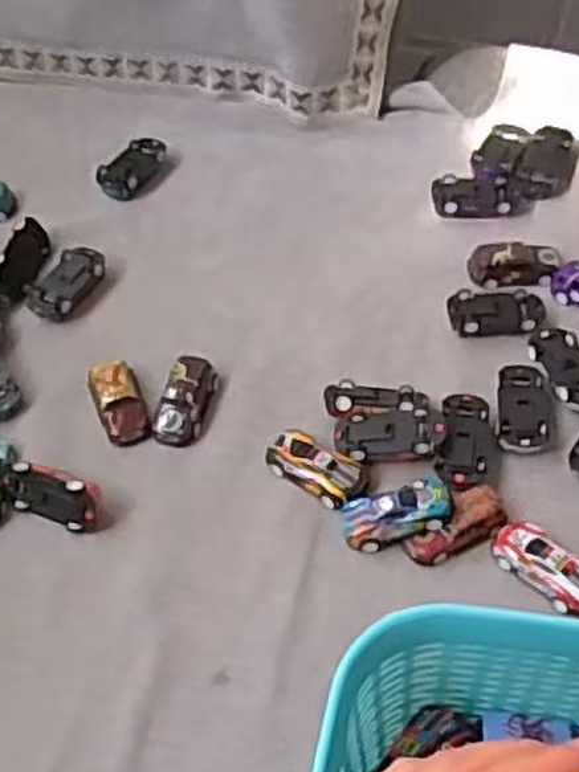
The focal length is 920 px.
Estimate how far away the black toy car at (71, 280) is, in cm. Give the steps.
Endpoints: (97, 251), (38, 317)
Actual span ≈ 6.3 cm
Span in the image = sqrt((97 - 38)^2 + (317 - 251)^2) = 89 px
Depth = focal length * actual span / span in the image = 920 * 6.3 / 89 = 65.1 cm
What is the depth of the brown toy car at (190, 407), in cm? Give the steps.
Endpoints: (201, 357), (170, 447)
Actual span ≈ 6.0 cm
Span in the image = sqrt((201 - 170)^2 + (447 - 357)^2) = 95 px
Depth = focal length * actual span / span in the image = 920 * 6.0 / 95 = 58.1 cm
